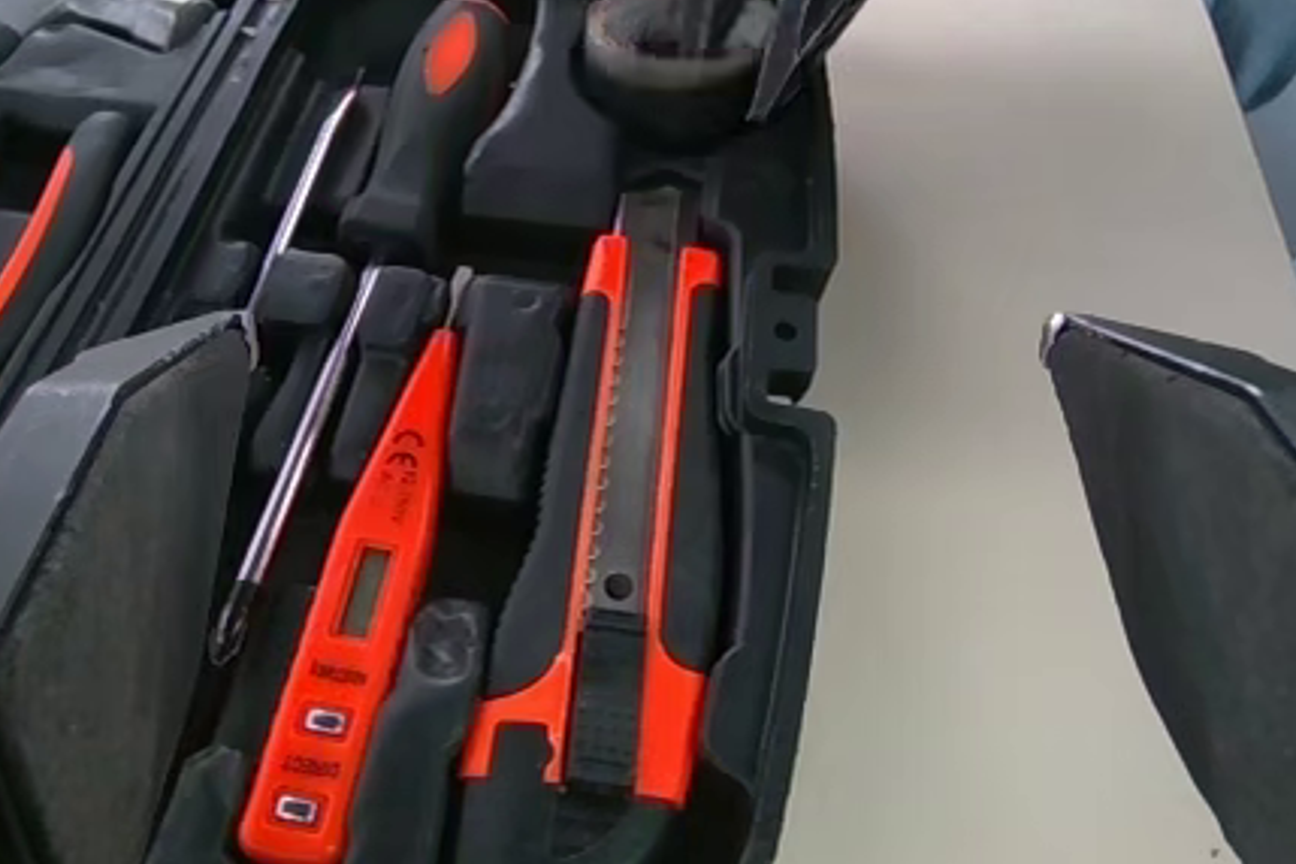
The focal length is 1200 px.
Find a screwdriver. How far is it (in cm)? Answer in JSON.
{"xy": [294, 820], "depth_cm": 18.4}
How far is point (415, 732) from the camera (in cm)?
19.3
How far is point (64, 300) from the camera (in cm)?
24.5
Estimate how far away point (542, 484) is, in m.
0.230
